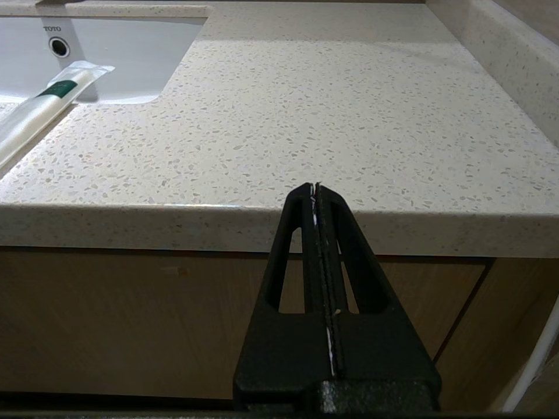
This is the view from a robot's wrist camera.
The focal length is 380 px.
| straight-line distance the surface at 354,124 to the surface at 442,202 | 0.100m |
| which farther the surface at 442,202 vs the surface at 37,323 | The surface at 37,323 |
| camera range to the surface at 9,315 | 0.328m |
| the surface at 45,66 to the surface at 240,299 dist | 0.575m |
